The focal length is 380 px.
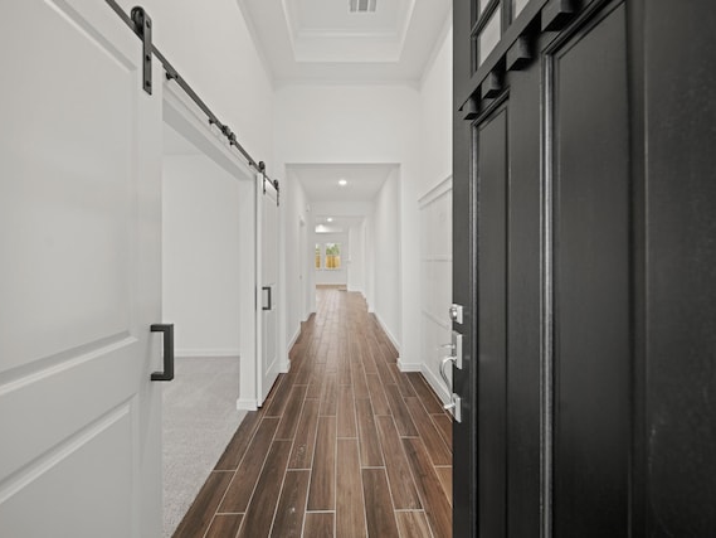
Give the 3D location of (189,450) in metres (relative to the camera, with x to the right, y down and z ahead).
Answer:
(-1.12, 1.20, 2.51)

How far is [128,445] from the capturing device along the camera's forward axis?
120 centimetres

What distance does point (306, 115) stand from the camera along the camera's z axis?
4.34 metres

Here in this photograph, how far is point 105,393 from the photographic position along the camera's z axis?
1.07m

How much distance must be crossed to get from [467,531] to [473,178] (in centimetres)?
99

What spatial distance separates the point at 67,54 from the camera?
0.92 metres

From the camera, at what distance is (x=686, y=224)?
0.45 meters

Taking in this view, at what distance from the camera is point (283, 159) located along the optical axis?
435cm

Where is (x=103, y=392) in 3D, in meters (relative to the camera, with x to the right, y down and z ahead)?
(-0.72, 0.35, 1.07)

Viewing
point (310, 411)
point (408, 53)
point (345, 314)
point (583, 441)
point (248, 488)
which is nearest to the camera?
point (583, 441)

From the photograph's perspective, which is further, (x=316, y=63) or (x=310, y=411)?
(x=316, y=63)

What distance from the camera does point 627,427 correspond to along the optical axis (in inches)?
21.2

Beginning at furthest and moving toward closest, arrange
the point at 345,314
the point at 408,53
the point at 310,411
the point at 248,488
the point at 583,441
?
the point at 345,314 > the point at 408,53 > the point at 310,411 > the point at 248,488 > the point at 583,441

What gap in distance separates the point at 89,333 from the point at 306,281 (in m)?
7.62

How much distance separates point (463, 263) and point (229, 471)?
1987 mm

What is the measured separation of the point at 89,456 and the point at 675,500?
4.06ft

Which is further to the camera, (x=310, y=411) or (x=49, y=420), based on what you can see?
(x=310, y=411)

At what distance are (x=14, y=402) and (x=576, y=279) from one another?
3.66 feet

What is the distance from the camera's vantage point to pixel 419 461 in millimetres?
2428

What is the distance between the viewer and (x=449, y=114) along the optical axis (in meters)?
3.25

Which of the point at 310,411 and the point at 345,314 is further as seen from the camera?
the point at 345,314

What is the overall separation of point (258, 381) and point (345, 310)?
6546mm

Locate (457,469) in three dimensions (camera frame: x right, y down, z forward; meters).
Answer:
(0.31, 0.62, 1.20)
